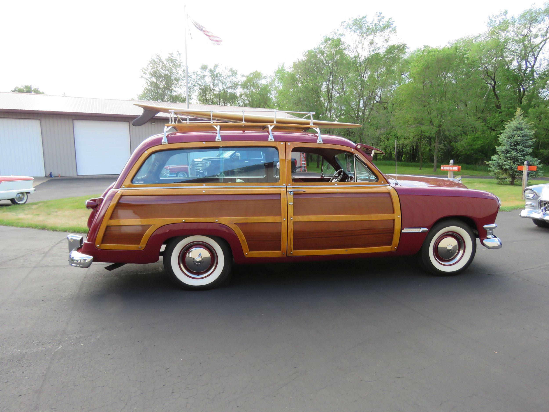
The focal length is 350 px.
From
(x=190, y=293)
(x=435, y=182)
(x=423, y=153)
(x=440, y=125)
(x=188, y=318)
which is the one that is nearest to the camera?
(x=188, y=318)

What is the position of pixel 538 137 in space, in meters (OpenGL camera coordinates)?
(23.58, 6.12, -31.52)

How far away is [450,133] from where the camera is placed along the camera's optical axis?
92.7ft

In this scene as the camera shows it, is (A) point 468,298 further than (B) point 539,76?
No

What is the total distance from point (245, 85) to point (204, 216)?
163ft

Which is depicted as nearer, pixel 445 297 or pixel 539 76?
pixel 445 297

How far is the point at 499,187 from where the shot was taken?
16.0 metres

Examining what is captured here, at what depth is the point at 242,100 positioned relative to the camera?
51875 millimetres

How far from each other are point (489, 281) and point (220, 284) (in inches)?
132

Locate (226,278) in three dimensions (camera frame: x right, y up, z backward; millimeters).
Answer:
(-572, -854, -4168)

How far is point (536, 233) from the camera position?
7.07 m

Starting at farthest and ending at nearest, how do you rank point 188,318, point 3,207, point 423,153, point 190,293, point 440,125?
1. point 423,153
2. point 440,125
3. point 3,207
4. point 190,293
5. point 188,318

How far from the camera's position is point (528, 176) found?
20047mm

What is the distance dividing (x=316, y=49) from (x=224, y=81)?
2645 cm

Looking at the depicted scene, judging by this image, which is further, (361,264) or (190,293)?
(361,264)

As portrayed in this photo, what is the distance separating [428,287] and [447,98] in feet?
93.4

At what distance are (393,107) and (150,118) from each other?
30.3 m

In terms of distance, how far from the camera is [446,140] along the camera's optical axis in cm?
3412

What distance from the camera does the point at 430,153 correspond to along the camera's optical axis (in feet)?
146

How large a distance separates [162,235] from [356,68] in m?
26.8

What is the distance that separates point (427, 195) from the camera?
14.4 ft

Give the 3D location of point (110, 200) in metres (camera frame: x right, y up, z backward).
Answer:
(-1.80, 0.06, -3.87)

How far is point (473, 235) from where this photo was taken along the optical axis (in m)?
4.64
